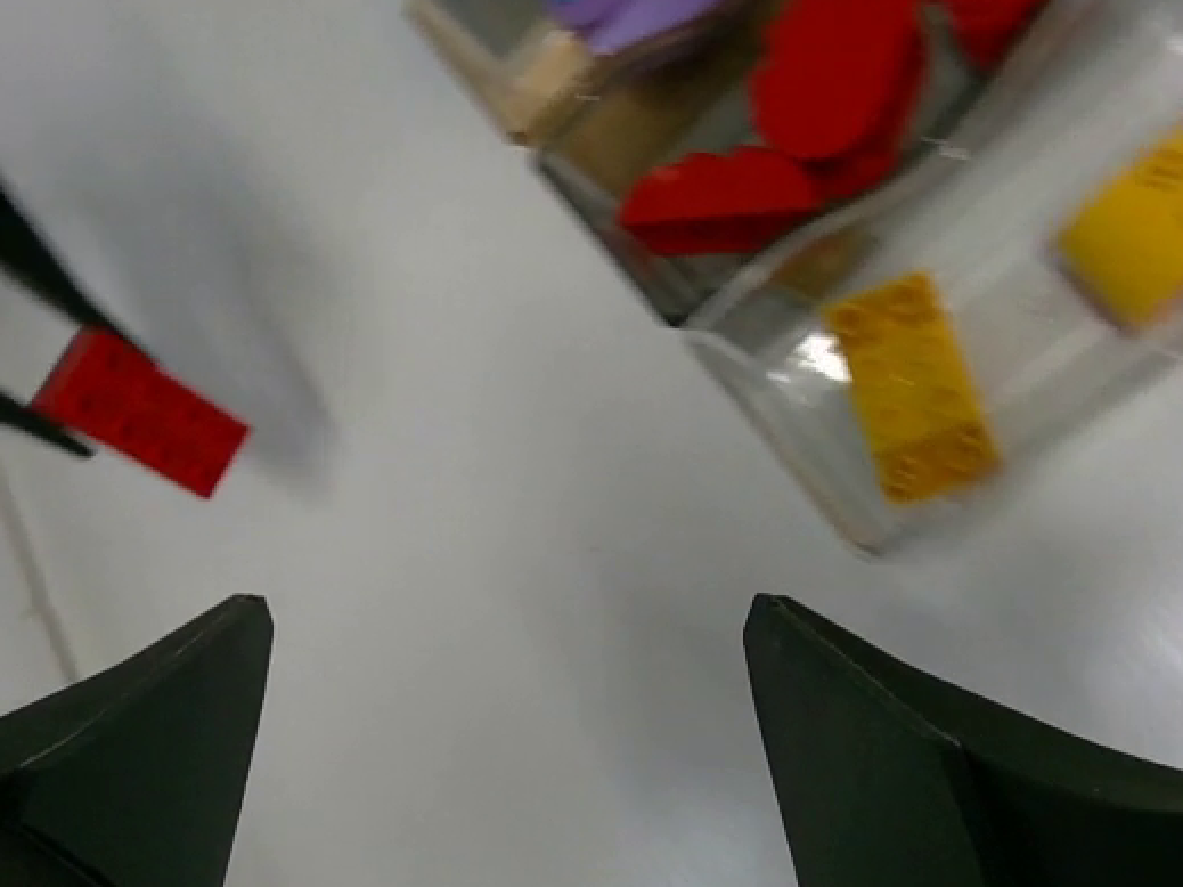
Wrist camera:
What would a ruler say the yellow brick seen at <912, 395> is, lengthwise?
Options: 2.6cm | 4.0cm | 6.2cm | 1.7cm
6.2cm
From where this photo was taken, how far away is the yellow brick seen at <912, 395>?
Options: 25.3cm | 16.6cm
25.3cm
